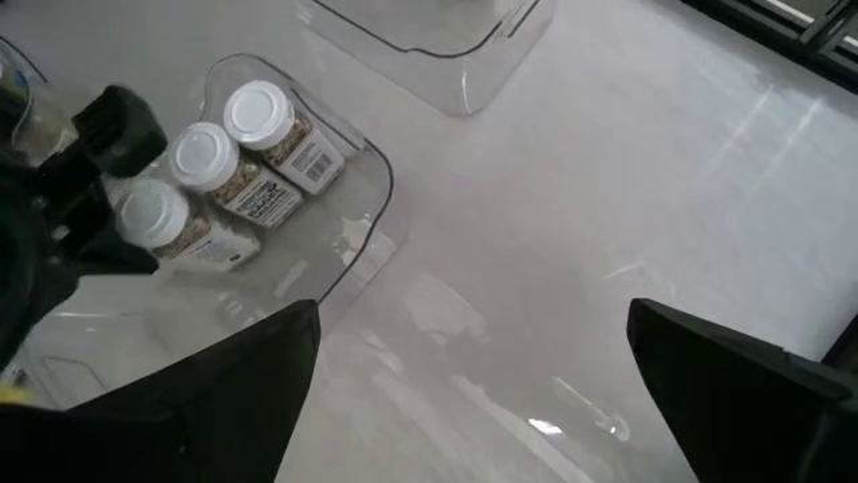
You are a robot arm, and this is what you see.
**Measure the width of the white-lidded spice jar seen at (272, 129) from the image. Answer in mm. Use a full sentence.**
The real width of the white-lidded spice jar seen at (272, 129) is roughly 41 mm.

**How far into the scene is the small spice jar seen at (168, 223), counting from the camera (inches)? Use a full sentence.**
The z-distance from the camera to the small spice jar seen at (168, 223) is 11.2 in.

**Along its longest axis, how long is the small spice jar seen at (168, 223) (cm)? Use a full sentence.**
Measured end to end, the small spice jar seen at (168, 223) is approximately 10.4 cm.

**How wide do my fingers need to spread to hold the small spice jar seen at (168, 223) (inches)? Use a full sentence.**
The true width of the small spice jar seen at (168, 223) is 1.8 in.

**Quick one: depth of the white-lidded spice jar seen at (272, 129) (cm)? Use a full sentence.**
The white-lidded spice jar seen at (272, 129) sits 28.2 cm from the camera.

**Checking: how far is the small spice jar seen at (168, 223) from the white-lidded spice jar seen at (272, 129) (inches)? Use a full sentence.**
Measured point to point, the small spice jar seen at (168, 223) and the white-lidded spice jar seen at (272, 129) are 3.6 in apart.

